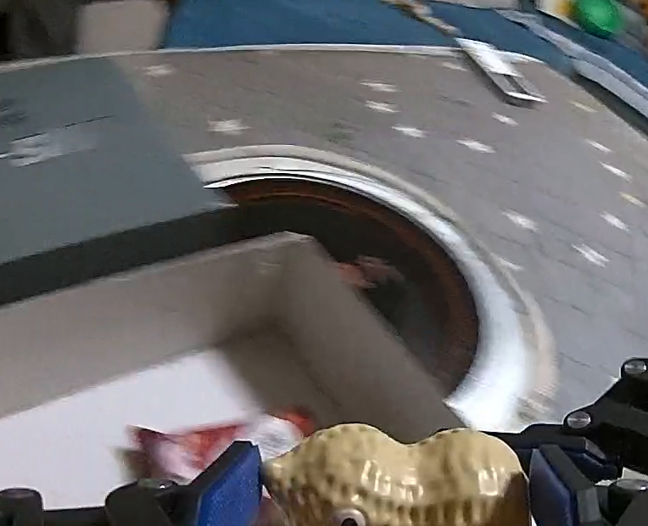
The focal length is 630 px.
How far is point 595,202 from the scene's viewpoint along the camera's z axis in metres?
0.59

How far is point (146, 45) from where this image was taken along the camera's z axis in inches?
49.71

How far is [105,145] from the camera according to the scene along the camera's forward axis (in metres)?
0.34

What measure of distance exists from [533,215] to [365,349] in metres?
0.30

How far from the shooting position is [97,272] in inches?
11.74

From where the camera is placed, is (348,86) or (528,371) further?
(348,86)

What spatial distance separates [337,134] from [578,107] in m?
0.41

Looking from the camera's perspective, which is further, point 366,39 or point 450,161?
point 366,39

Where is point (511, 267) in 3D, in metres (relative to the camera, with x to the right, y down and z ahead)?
(0.140, 0.003, 0.468)

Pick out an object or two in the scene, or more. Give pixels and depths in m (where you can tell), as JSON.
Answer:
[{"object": "peanut toy", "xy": [407, 503], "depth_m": 0.127}, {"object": "blurred red packet", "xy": [220, 444]}]

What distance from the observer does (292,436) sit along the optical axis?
26.6cm

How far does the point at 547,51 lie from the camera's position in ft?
7.12

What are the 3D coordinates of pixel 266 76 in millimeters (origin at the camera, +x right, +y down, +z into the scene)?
(-58, -182, 607)

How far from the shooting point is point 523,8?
2.49 metres

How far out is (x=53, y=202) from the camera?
294 mm

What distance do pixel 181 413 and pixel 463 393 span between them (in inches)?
6.42

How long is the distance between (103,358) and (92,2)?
3.514 ft

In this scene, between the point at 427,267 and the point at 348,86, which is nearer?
the point at 427,267
